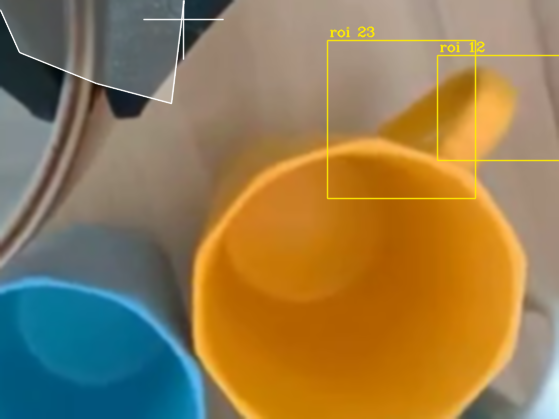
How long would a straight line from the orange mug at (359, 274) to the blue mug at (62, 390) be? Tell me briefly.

Looks like 12.7 centimeters.

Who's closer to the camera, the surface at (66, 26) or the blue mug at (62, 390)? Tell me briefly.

the surface at (66, 26)

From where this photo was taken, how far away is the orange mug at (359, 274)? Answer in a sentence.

Its depth is about 28.1 centimeters.

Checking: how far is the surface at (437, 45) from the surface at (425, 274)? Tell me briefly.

About 13.8 centimeters.

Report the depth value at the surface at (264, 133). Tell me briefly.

29.0 centimeters, roughly.

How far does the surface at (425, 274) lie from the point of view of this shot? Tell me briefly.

23.8 centimeters, roughly.

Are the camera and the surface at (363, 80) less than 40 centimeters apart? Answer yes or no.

yes

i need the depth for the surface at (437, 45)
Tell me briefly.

33.3 centimeters.

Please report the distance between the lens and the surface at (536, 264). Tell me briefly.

36.3 centimeters from the camera.

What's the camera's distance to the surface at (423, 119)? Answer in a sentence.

It's roughly 21.8 centimeters from the lens.

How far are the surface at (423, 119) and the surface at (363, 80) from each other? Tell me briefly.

roughly 7.6 centimeters

